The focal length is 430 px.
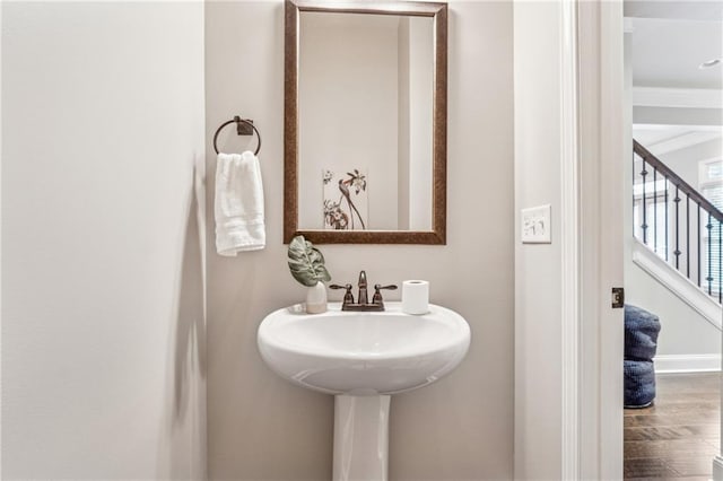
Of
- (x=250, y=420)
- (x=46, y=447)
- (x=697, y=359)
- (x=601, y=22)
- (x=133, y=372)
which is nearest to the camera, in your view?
(x=46, y=447)

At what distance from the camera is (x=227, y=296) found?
1518mm

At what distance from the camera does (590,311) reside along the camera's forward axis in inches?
46.3

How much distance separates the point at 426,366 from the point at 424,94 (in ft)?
3.28

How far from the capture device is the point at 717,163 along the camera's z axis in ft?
17.7

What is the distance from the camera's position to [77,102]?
707 mm

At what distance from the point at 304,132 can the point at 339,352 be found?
848mm

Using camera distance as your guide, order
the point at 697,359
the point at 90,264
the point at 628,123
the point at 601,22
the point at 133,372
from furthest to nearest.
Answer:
the point at 697,359
the point at 628,123
the point at 601,22
the point at 133,372
the point at 90,264

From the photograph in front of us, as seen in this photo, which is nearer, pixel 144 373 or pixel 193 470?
pixel 144 373

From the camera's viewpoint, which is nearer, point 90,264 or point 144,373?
point 90,264

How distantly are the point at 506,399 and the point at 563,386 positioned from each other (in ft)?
1.29

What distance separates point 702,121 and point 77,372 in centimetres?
508

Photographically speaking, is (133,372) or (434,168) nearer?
(133,372)

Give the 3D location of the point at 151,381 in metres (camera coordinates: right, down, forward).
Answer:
(-0.49, 0.33, 1.02)

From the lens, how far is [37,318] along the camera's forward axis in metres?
0.61

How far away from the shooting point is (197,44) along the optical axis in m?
1.44

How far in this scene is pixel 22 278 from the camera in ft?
1.90

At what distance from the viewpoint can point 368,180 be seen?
1584 mm

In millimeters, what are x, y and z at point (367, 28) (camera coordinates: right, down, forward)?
(23, -768, 1574)

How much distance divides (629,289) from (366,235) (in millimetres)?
2625

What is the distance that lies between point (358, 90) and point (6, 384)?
1330mm

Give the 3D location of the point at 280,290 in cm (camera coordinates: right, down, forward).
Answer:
(-29, 18, 153)

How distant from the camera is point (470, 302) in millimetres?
1587
